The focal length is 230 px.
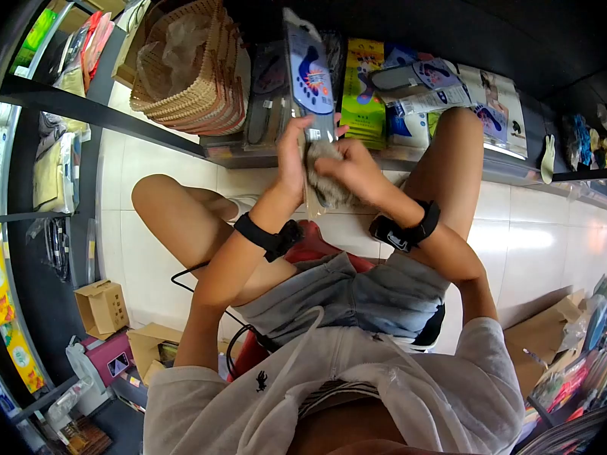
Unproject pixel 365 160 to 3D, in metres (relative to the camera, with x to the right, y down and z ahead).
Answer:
(0.070, -0.076, 0.251)

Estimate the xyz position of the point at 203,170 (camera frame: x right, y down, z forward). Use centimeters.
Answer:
(-38.9, -21.9, 83.6)

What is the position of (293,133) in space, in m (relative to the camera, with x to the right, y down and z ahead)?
(-0.012, -0.107, 0.251)

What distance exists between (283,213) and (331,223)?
541 millimetres

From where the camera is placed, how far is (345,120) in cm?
46.0

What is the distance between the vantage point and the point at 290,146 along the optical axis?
255 millimetres

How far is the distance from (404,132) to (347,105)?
0.473 ft

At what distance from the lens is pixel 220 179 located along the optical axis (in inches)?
32.15

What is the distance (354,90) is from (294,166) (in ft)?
1.088

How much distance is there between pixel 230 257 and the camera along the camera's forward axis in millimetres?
305

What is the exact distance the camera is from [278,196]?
276 millimetres

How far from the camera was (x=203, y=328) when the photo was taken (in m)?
0.263

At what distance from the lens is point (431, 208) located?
0.871 ft

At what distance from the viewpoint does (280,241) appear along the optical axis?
32.5 centimetres

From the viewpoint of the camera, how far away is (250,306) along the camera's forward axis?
36.2 cm
